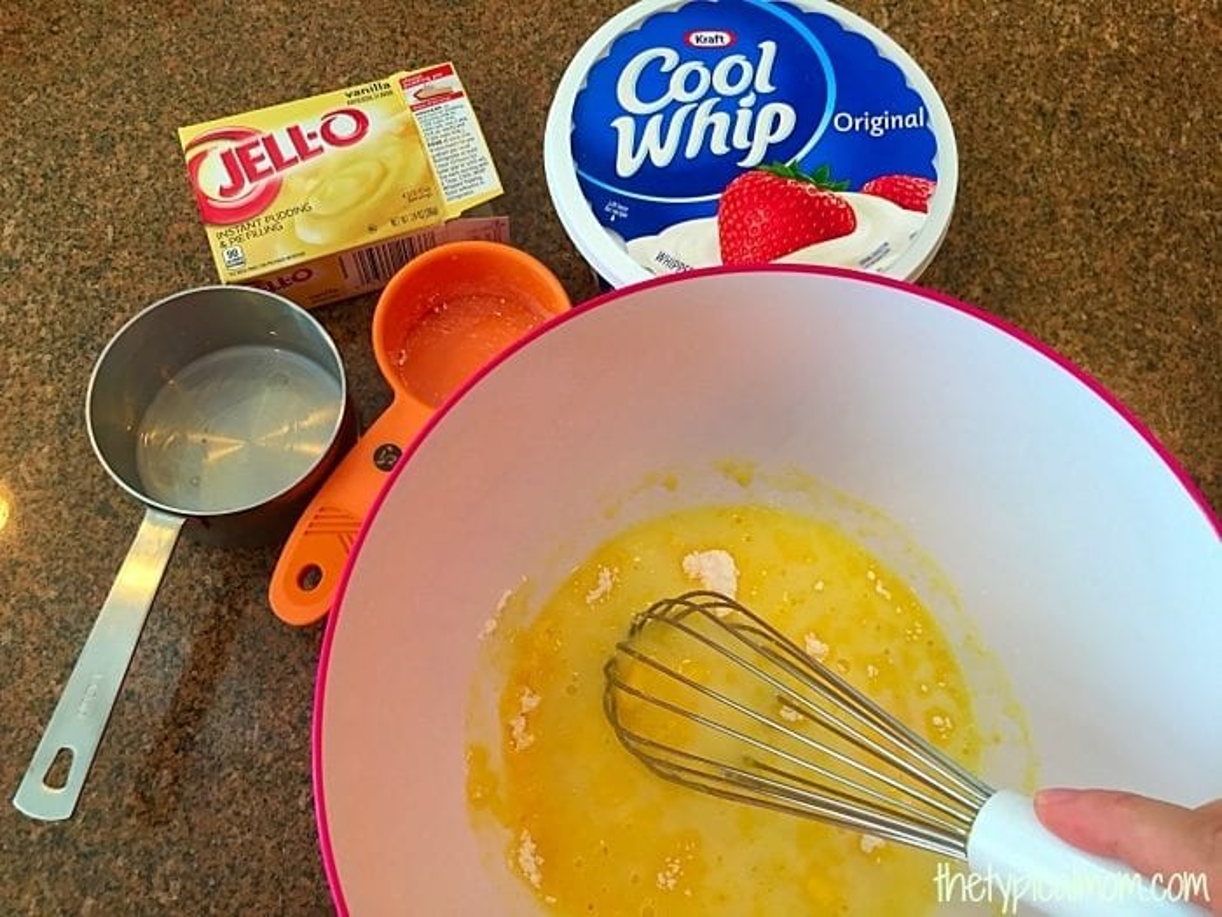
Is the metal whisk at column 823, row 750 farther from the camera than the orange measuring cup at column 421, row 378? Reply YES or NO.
NO
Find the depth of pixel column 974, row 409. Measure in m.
approx. 0.475 meters
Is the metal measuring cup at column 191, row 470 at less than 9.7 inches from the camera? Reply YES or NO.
NO
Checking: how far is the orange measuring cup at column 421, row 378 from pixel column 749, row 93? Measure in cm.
approx. 13.2 centimeters
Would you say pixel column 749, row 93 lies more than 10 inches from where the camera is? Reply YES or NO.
YES
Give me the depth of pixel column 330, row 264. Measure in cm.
approx. 52.8 centimeters
